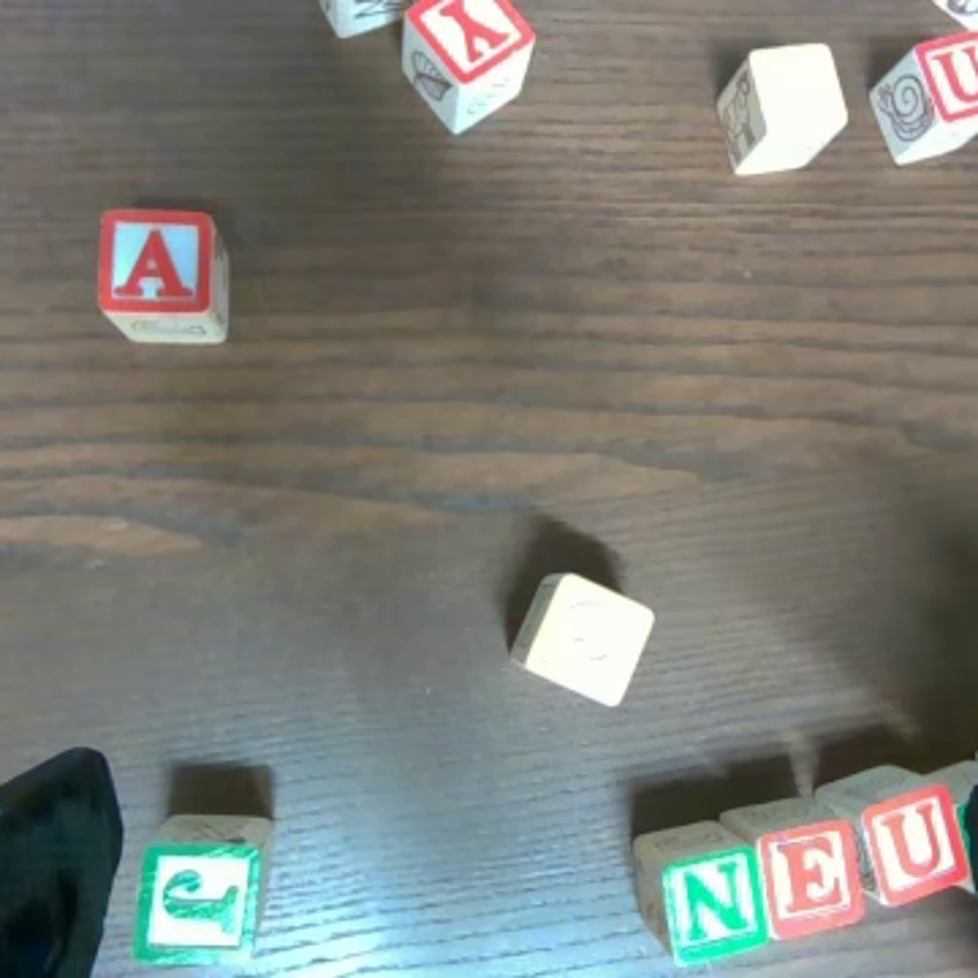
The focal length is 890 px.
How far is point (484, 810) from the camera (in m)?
0.274
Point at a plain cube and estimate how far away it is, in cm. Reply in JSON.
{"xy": [781, 104], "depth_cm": 28.8}
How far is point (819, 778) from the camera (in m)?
0.295
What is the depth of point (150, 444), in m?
0.269
